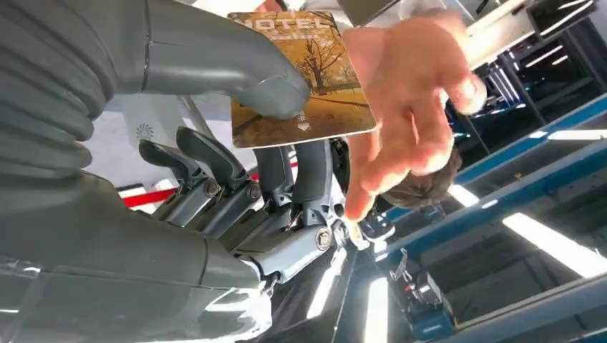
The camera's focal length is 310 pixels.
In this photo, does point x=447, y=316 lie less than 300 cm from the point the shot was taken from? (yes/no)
yes
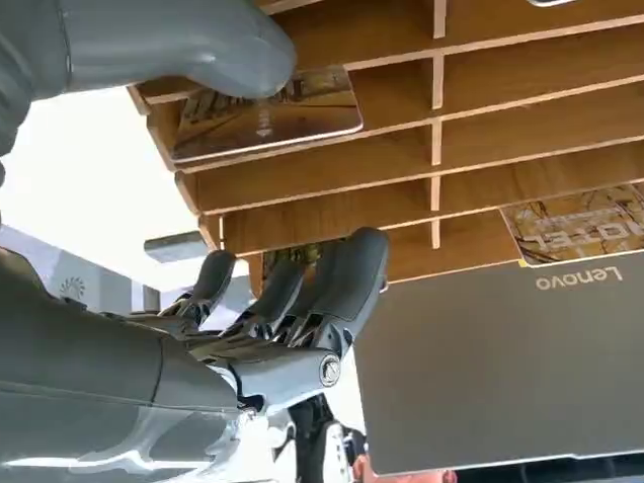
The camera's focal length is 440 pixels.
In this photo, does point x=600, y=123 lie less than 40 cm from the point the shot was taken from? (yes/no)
yes
